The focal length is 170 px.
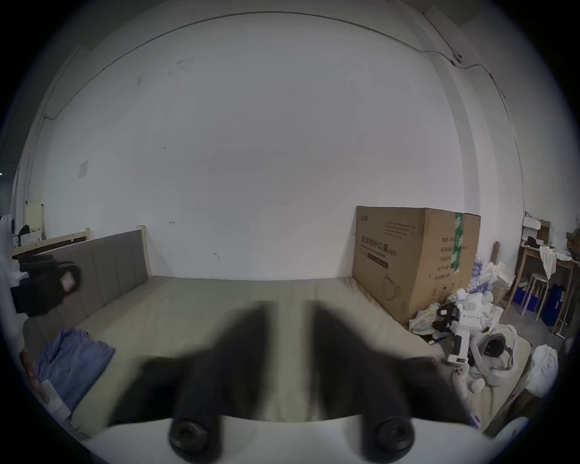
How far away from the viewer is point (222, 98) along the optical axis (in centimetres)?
89.1

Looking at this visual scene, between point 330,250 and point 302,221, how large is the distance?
27.3 centimetres

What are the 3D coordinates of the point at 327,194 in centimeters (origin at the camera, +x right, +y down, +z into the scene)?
(24.0, -23.9, 105.2)

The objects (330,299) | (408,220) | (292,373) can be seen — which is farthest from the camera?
(330,299)

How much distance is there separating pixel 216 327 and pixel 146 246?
2.953ft

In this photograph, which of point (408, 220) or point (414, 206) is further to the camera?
point (414, 206)

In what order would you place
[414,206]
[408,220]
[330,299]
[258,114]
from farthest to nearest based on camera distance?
1. [414,206]
2. [258,114]
3. [330,299]
4. [408,220]

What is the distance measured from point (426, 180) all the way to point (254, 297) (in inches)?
61.27

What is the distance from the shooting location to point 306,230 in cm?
107.3

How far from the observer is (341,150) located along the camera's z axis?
1.014 metres

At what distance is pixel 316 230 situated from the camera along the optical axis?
108.0 cm

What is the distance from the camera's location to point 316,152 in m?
1.004

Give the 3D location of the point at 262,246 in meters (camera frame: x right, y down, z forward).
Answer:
(-0.173, 0.089, 1.062)

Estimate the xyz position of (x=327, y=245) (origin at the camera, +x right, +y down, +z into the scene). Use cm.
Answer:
(24.2, 8.5, 110.1)

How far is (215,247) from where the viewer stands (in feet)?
3.401

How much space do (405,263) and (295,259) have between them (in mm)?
662

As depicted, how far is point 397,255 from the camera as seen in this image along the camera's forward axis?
0.662m

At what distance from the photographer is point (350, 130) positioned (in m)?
0.995

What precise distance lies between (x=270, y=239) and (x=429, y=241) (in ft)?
2.793

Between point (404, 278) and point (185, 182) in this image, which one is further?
point (185, 182)

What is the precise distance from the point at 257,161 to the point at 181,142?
1.887 ft

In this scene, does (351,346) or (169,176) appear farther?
(169,176)

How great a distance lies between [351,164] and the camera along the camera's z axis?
1032 mm
